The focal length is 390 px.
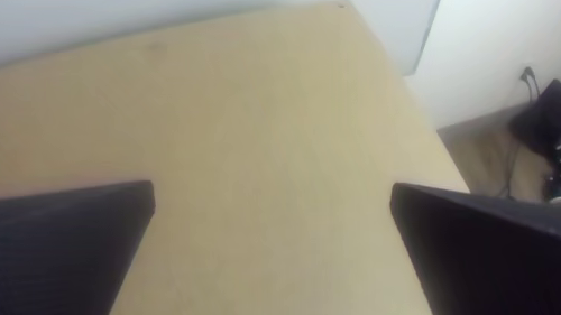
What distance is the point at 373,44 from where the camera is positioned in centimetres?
51.6

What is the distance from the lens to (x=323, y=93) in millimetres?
468

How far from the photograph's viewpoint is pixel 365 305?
33.8cm

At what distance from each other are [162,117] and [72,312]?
402 millimetres

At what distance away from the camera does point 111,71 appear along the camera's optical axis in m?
0.49

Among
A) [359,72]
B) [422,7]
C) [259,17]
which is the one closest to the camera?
[359,72]

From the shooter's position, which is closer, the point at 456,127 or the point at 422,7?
the point at 422,7

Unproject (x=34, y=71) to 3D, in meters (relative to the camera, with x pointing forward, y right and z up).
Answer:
(0.486, -0.373, 0.116)

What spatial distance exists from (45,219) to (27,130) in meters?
0.47

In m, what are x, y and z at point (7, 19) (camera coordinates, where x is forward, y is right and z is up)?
(0.528, -0.490, 0.224)

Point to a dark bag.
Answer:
(549, 118)

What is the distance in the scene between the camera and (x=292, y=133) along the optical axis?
17.23 inches

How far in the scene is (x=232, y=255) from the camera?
1.192ft

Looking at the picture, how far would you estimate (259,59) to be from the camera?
49.8cm

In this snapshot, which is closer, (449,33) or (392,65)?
(392,65)

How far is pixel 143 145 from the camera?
426 millimetres

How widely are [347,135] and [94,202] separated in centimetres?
38.1

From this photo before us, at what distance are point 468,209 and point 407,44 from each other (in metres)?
0.91
